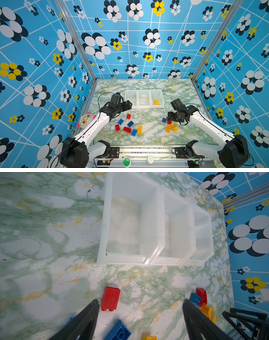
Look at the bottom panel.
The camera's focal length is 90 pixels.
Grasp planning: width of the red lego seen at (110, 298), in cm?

3.4 cm.

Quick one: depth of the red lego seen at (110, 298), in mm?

200 mm.

